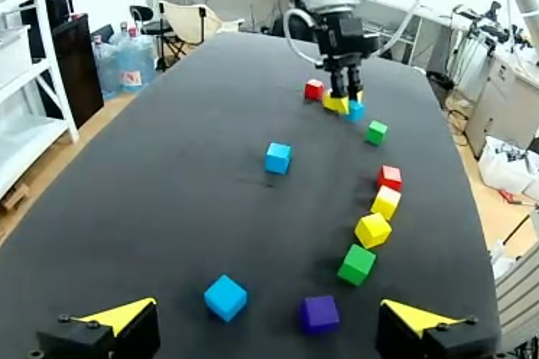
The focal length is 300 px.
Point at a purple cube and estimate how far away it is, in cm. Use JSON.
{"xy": [318, 310], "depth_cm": 27.6}
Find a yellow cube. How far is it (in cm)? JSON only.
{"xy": [373, 229], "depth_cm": 35.1}
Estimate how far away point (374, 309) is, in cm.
30.9
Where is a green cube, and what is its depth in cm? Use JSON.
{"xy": [357, 265], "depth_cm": 31.5}
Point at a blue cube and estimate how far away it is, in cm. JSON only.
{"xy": [226, 298], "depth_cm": 27.9}
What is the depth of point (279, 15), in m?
2.767
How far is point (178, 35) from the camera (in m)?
2.025
